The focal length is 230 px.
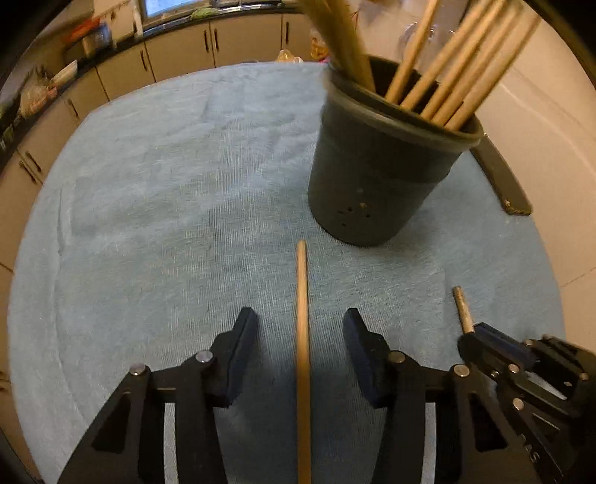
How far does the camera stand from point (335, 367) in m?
0.116

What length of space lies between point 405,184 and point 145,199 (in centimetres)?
18.4

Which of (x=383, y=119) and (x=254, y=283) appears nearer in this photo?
(x=383, y=119)

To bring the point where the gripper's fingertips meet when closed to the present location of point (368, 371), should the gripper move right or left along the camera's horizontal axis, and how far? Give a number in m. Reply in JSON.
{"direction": "right", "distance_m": 0.025}

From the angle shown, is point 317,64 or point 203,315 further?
point 317,64

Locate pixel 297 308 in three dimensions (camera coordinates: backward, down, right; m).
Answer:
(-0.126, 0.030, 0.000)

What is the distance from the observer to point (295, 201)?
159mm

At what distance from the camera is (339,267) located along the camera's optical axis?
14.1cm

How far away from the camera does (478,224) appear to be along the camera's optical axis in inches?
6.65

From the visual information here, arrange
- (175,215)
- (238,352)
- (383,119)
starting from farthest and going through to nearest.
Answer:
(175,215), (238,352), (383,119)

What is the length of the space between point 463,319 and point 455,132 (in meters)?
0.127

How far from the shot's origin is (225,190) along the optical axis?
159mm

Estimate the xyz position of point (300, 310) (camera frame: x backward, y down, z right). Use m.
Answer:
(-0.125, 0.030, 0.002)

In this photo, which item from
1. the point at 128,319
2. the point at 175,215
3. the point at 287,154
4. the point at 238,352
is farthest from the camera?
the point at 287,154

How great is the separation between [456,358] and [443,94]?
6.43 inches

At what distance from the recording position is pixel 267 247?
0.470 ft

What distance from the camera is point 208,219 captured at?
148 mm

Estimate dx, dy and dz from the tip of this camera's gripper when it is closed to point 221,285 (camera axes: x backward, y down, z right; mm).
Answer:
(0, -17, -45)

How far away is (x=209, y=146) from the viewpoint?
18.0 cm

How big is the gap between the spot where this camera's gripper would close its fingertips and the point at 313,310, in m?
0.010

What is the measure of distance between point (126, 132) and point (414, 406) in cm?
34.7

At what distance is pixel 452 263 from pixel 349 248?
8.7 cm

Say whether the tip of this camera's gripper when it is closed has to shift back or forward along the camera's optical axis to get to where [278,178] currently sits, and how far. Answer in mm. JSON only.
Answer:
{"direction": "forward", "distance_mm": 36}

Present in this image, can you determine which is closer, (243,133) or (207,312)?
(207,312)

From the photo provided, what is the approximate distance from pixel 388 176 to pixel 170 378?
0.397 ft

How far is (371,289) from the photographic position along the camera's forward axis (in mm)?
137

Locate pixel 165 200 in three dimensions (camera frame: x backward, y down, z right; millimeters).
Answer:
(-154, -44, -104)
